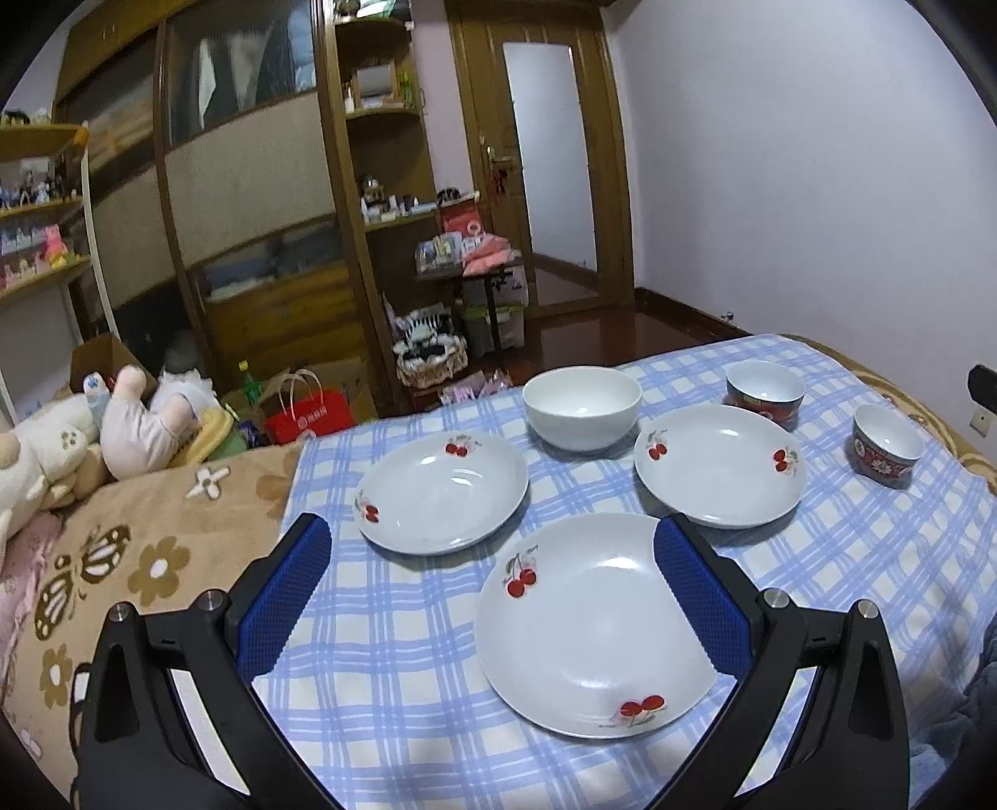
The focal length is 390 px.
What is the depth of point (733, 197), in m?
1.28
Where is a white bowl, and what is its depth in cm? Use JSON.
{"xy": [576, 395], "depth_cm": 47.4}
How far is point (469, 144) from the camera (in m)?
1.61
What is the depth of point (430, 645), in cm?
25.2
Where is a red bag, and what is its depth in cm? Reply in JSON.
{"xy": [319, 414], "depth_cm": 97.3}
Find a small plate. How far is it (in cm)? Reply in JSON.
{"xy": [437, 493], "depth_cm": 40.9}
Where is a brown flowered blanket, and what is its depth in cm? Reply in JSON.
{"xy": [185, 538], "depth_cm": 36.3}
